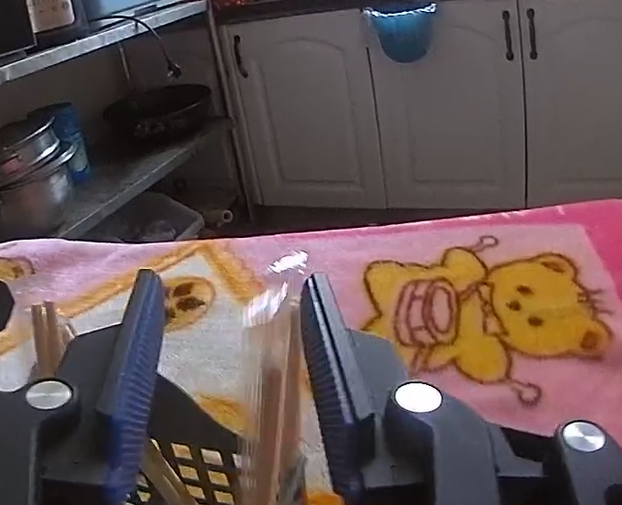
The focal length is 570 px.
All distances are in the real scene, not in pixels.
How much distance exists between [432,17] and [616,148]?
60.9cm

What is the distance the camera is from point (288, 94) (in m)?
1.564

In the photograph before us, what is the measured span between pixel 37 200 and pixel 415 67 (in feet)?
3.215

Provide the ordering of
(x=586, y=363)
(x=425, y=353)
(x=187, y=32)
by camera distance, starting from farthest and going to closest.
(x=187, y=32) > (x=425, y=353) > (x=586, y=363)

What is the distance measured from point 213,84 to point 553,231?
126.4 centimetres

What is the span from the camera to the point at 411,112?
1.469 m

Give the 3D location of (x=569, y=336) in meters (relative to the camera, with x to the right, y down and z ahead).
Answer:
(0.203, 0.072, 0.407)

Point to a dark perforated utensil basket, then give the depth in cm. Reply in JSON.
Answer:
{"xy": [204, 465], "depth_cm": 23.0}

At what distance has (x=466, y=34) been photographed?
4.279ft

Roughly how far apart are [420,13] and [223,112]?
66.3 cm

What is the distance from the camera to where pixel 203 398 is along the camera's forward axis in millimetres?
413

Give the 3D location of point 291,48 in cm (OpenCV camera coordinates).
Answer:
(-4.6, -56.2, 148.1)

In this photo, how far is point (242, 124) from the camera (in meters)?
1.661

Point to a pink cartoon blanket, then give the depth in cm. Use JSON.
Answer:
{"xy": [557, 309], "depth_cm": 43.6}

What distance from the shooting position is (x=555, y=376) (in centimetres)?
37.4

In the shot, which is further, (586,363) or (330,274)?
(330,274)

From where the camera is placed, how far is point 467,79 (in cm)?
136.9

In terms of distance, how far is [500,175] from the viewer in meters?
1.488
